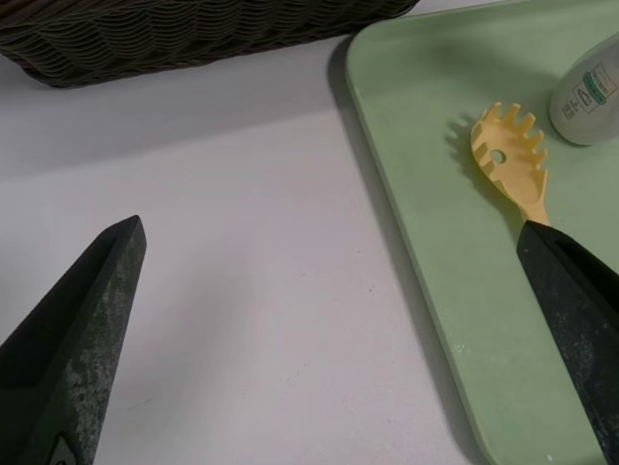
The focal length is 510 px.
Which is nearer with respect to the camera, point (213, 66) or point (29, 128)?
point (29, 128)

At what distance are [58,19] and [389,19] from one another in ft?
0.646

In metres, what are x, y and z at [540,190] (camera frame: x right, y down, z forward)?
(0.125, -0.023, 0.277)

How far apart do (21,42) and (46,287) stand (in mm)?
113

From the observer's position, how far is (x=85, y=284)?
3.72 inches

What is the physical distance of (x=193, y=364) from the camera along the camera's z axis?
238mm

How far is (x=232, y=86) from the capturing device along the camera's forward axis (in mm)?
296

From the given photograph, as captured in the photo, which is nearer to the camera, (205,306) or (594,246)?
(205,306)

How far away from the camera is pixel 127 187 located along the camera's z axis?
0.872 feet

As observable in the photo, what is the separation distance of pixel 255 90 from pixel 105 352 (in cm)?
22.9

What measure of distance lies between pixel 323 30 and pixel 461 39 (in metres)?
0.091

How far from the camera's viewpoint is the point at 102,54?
0.251m

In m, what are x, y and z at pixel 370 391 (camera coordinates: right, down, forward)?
(0.029, 0.078, 0.244)

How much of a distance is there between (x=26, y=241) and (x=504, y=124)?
10.54 inches

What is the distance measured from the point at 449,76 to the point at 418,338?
0.533 feet

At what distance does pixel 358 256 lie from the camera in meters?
0.268

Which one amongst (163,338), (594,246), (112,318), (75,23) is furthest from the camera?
(594,246)

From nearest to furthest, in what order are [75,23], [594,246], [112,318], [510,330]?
1. [112,318]
2. [75,23]
3. [510,330]
4. [594,246]

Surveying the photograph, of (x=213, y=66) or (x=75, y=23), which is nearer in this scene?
(x=75, y=23)

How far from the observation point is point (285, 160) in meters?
0.283

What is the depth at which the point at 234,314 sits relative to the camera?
0.249m

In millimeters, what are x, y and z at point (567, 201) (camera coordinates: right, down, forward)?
(148, -18, 293)

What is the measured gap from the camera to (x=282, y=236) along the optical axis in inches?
10.51
